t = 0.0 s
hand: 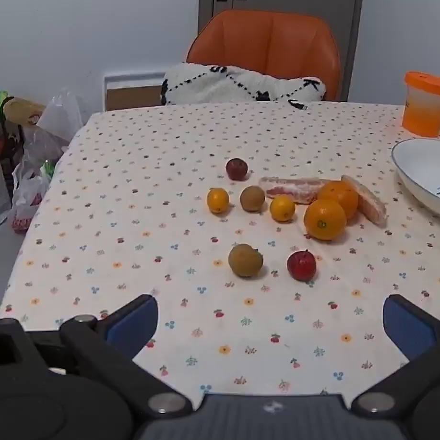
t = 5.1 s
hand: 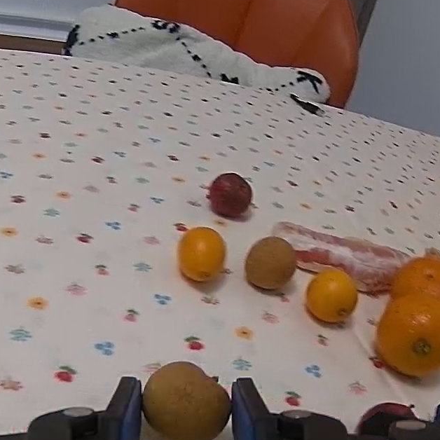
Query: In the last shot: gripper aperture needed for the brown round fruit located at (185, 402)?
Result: 0.027 meters
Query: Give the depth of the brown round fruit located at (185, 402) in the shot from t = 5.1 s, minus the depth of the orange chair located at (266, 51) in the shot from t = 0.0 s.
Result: -0.901 meters
